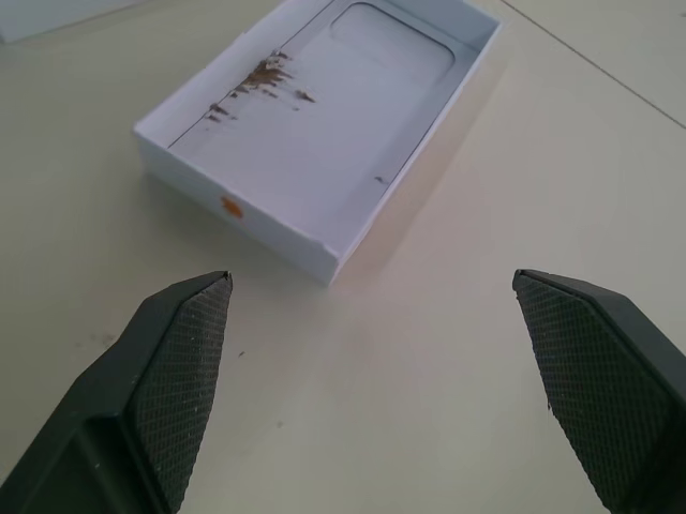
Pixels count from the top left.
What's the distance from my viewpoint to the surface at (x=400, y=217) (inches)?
Maybe 8.5 inches.

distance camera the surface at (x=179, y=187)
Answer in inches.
Roughly 7.7 inches.

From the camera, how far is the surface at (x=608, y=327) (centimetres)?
The depth is 6.9 centimetres.

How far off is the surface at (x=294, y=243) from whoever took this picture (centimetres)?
The depth is 18.2 centimetres.

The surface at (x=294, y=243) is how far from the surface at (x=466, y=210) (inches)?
Best guess: 4.0 inches.

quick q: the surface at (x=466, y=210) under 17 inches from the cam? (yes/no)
yes

